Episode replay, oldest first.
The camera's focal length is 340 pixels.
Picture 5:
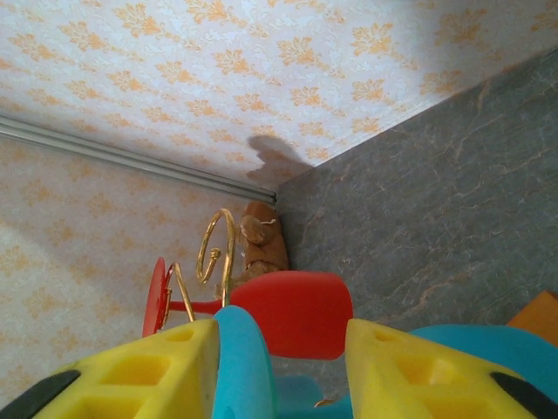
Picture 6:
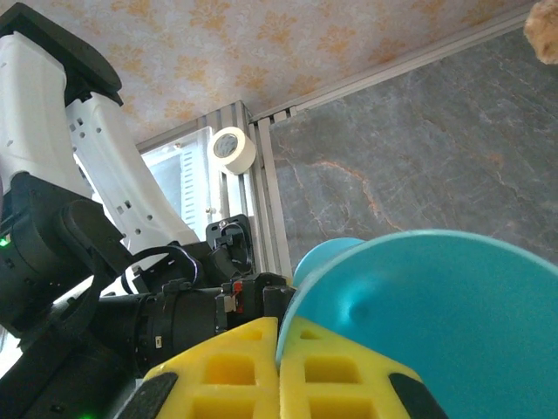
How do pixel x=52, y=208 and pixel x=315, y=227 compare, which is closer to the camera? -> pixel x=52, y=208
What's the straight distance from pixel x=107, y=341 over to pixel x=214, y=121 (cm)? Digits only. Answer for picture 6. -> 45.2
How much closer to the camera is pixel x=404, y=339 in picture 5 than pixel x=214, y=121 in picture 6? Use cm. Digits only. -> 52.0
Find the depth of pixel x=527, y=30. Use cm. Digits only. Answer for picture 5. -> 36.9
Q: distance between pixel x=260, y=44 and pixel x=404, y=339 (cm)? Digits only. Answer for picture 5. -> 43.0
